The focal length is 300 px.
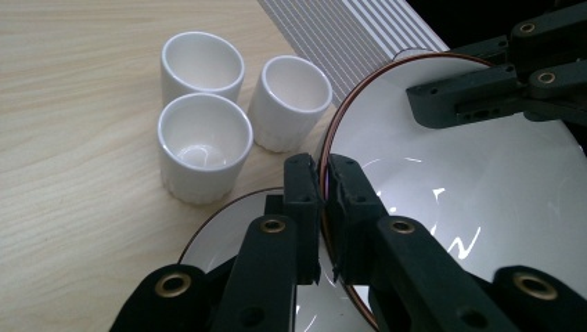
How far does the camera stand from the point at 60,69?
25.9cm

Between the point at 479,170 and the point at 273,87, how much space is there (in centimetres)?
18.5

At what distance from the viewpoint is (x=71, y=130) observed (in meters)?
0.24

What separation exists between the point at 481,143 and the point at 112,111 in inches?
10.83

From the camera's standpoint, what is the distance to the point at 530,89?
0.361 feet

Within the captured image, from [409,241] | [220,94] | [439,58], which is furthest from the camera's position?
[220,94]

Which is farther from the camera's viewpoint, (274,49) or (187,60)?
(274,49)

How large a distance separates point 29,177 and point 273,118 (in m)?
0.18

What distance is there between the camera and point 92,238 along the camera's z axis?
20.8 cm

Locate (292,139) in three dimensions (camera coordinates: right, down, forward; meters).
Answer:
(0.000, -0.025, 0.273)

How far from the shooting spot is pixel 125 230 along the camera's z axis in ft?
0.71

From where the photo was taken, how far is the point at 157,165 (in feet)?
0.82

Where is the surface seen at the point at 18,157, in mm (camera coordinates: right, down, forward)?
(-199, -7, 217)

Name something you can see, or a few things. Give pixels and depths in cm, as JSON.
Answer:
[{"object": "bowl", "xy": [471, 194], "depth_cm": 16.8}]

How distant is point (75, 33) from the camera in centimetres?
28.1

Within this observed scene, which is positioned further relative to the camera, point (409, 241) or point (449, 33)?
point (449, 33)

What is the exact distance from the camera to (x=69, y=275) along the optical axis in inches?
7.65

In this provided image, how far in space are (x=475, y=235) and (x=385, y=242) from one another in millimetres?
134
